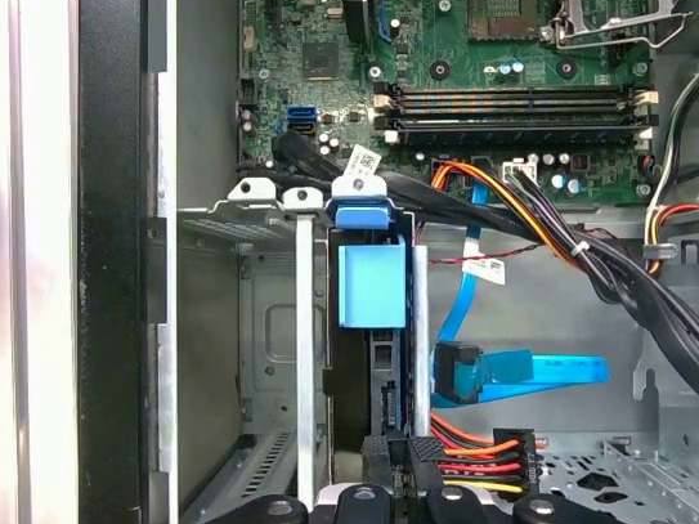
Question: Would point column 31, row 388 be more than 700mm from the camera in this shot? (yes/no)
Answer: No.

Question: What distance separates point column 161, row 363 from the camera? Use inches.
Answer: 6.1in.

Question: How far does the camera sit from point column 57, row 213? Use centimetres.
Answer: 33.5cm.

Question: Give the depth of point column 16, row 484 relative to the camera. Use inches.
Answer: 13.1in.

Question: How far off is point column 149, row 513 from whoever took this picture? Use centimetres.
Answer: 15.1cm.

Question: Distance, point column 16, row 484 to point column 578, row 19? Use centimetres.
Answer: 45.1cm.

